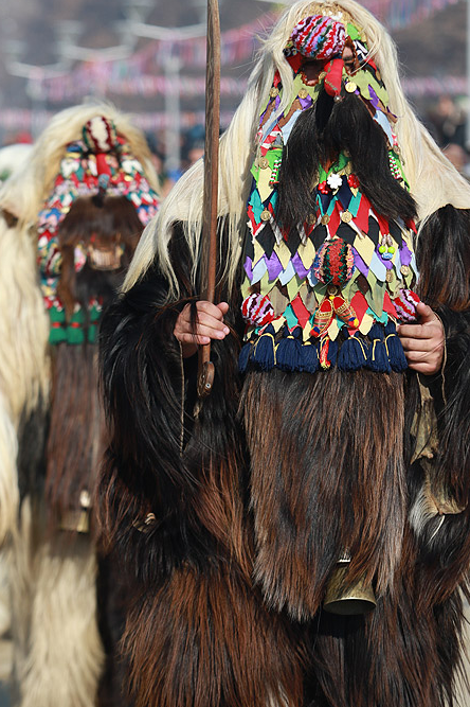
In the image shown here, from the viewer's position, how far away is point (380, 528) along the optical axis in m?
4.52

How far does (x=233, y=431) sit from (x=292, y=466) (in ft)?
0.84

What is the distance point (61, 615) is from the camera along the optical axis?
22.0ft

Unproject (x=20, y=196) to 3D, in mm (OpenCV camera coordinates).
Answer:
(-589, -430, 6818)

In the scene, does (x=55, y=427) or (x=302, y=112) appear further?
(x=55, y=427)

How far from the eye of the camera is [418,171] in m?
4.90

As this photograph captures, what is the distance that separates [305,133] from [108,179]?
7.52 ft

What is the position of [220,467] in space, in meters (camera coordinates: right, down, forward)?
(-0.03, 0.22, 4.75)

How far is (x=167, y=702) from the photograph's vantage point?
183 inches

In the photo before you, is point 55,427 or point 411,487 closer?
point 411,487

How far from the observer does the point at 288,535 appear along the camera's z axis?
453 centimetres

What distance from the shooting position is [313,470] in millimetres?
4495

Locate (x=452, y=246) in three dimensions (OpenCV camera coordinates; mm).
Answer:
(416, -204, 4744)

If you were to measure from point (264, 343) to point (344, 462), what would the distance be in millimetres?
262

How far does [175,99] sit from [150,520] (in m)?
47.8

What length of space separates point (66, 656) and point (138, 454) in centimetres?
205

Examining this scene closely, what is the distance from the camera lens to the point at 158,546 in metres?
4.79

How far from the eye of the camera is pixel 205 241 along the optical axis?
4.49 metres

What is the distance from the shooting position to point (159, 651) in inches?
185

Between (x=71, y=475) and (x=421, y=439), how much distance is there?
78.7 inches
